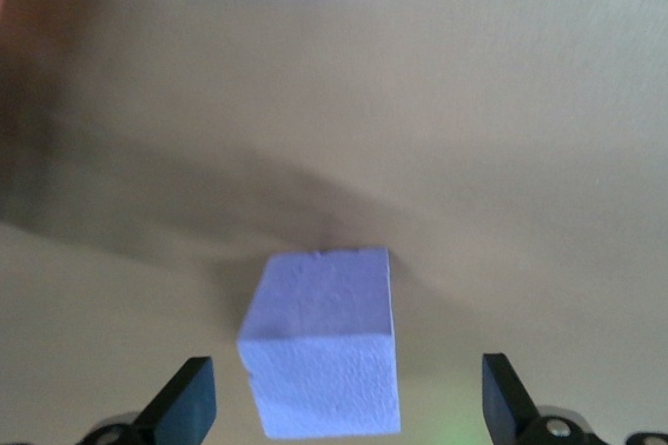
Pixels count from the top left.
Q1. Sideways move to line up with the purple block, please.
A1. left by 13 mm

